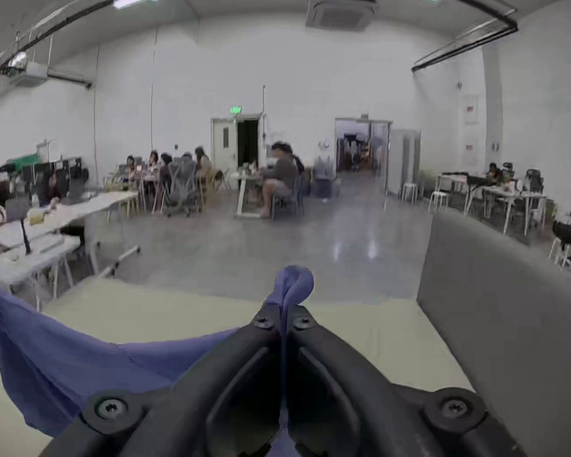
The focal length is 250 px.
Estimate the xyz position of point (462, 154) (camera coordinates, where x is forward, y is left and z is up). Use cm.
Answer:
(614.7, -554.1, 215.5)

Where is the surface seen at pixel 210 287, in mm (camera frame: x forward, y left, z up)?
(2279, 714, -582)

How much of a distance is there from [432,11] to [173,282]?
830.8 cm

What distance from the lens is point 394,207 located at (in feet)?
17.127

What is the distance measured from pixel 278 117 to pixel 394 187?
3.721 m

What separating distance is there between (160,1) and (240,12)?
9.063 ft

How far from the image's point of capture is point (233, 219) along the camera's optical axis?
14.135 ft

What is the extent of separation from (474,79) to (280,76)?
5855 millimetres

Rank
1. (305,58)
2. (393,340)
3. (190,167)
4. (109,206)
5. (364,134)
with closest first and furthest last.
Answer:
(393,340)
(109,206)
(190,167)
(305,58)
(364,134)

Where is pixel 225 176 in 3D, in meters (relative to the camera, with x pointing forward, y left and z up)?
(6.820, 1.724, 1.471)

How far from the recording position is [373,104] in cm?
610.4

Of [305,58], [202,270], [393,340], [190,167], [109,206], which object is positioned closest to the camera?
[393,340]

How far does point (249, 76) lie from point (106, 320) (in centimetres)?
674.5

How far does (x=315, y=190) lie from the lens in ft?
19.732

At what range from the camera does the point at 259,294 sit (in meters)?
2.217

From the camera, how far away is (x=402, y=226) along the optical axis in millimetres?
4069

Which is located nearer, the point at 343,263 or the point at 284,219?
the point at 343,263

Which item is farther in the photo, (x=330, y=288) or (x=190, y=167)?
(x=190, y=167)

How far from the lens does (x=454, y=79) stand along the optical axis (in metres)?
5.634

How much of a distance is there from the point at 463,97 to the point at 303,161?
560.5cm

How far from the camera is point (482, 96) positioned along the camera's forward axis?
4.770m

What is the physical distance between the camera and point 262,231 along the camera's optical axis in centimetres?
376.3

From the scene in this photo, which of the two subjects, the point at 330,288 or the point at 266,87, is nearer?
the point at 330,288
